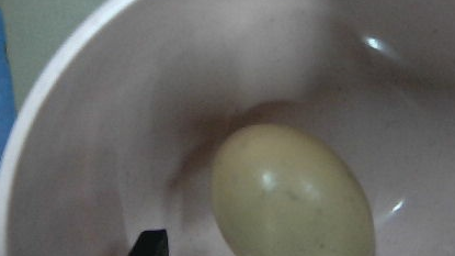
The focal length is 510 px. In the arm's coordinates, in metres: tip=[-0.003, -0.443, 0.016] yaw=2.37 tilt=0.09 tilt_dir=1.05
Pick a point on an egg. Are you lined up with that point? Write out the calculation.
Egg: pixel (293, 215)
Spot straight below the gripper: (319, 241)
Offset right in the image: about -0.008 m
Offset up in the image: about 0.017 m
Image right, in the arm's axes = (cos(yaw), sin(yaw)) = (cos(2.37), sin(2.37)) = (-0.717, 0.697)
Image up, in the arm's axes = (-sin(yaw), cos(yaw)) = (-0.697, -0.717)
Move = offset right * image right + offset up * image up = -0.008 * (-0.717, 0.697) + 0.017 * (-0.697, -0.717) = (-0.006, -0.018) m
Target = tip + move = (-0.003, -0.443) + (-0.006, -0.018) = (-0.009, -0.461) m
Length of the move = sqrt((-0.006)^2 + (-0.018)^2) = 0.019 m
Lined up (within 0.02 m)? 0.019 < 0.02, so yes
